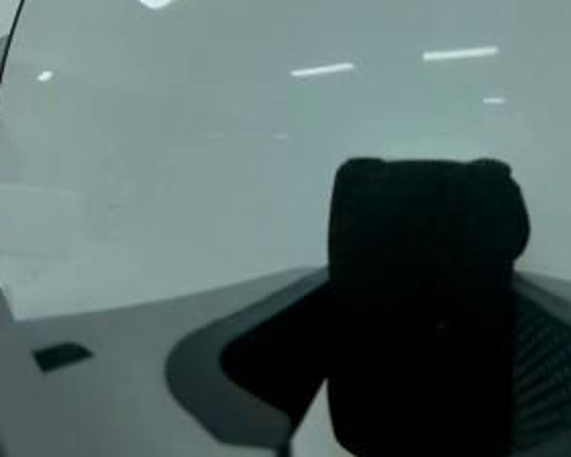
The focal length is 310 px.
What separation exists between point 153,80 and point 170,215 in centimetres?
7.8

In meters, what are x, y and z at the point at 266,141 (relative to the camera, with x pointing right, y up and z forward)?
(-0.010, 0.037, 0.138)

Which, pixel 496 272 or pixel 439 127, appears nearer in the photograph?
pixel 496 272

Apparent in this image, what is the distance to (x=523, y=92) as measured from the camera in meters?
0.079

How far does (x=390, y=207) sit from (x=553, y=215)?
2.41 inches

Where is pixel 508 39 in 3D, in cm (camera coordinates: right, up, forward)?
(7.9, 6.7, 7.7)

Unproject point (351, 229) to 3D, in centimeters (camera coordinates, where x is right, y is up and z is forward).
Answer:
(1.9, -0.1, 9.1)

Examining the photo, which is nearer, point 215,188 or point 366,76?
point 366,76

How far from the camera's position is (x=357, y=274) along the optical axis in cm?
9.3

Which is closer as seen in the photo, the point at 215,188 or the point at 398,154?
the point at 398,154

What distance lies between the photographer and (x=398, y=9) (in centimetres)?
9.9

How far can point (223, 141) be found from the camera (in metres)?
0.151

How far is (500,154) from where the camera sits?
0.088 m

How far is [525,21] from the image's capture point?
0.072 metres

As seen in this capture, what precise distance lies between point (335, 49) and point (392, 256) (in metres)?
0.088

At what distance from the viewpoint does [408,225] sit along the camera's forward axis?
0.271 ft

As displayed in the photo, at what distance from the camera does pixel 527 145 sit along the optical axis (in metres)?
0.082

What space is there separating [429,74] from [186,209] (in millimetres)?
133

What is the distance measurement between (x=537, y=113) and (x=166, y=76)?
19.1 centimetres

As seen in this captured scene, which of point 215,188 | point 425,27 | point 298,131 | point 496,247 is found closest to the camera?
point 496,247

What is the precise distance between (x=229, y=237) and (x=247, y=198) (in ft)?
0.068

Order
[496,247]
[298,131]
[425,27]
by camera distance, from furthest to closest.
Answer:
[298,131] → [425,27] → [496,247]

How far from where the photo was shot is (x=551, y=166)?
0.079m
